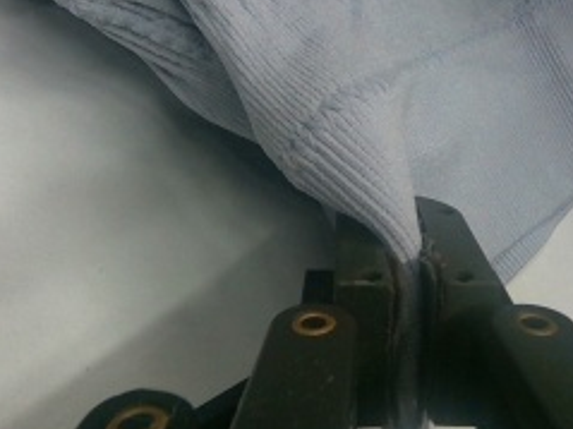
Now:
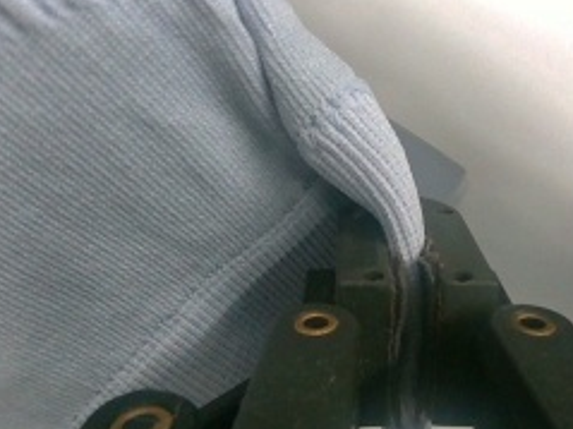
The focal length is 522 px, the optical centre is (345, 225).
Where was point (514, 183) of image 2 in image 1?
out of view
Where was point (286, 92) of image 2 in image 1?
moved
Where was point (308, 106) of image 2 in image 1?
moved
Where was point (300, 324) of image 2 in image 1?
on the gripper
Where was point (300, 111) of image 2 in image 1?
moved
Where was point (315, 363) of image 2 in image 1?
on the gripper
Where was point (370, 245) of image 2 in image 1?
on the gripper
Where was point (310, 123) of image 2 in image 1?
moved
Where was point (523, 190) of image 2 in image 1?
out of view
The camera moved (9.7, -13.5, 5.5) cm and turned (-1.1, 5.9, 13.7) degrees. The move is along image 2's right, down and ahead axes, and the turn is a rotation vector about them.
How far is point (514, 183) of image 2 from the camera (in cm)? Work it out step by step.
In image 1: out of view, so can't triangulate
Depth ≈ 23.7 cm
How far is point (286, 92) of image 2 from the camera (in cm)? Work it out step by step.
In image 1: it moved, so can't triangulate
Depth ≈ 10.2 cm
